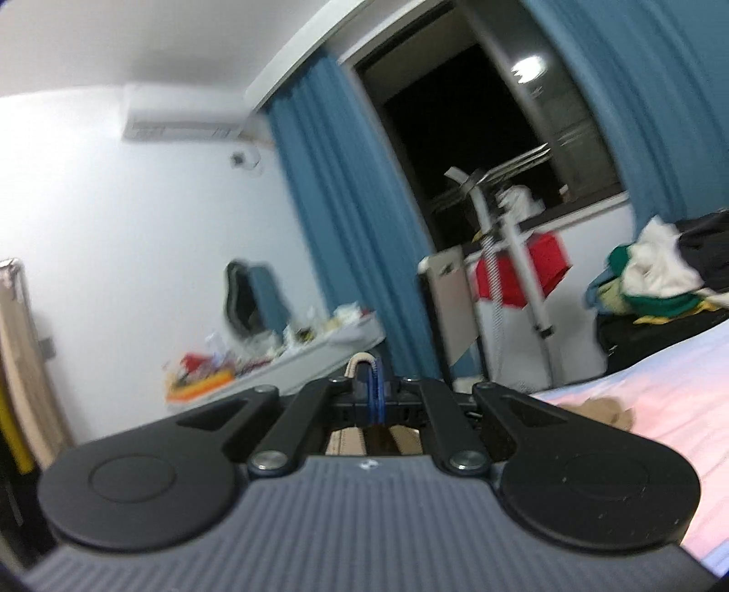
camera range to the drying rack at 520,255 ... 1.0 m.
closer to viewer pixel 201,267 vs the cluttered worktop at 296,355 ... The cluttered worktop at 296,355.
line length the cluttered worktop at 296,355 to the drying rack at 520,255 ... 1.0 m.
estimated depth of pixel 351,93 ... 2.0 m.
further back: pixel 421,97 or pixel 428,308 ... Pixel 421,97.
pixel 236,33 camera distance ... 1.5 m.
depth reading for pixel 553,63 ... 1.3 m.
